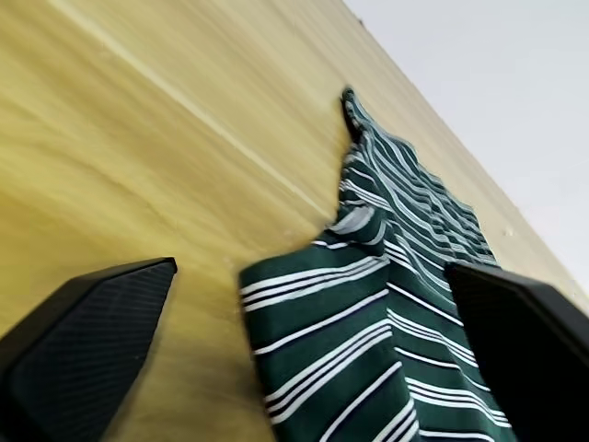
Question: distance camera the surface at 335,143
Answer: About 24.6 cm from the camera.

Question: Which sits closer to the camera, the surface at 26,162 or the surface at 385,193, in this frame?
Answer: It's the surface at 26,162.

Question: the depth at the surface at 372,226?
Answer: Close to 18.2 cm.

Question: Compute the depth of the surface at 222,373 in camera coordinates.
Answer: Around 9.8 cm.

Question: For this image, is the surface at 208,98 less than 20 cm away from the camera? Return a boolean.
Answer: True

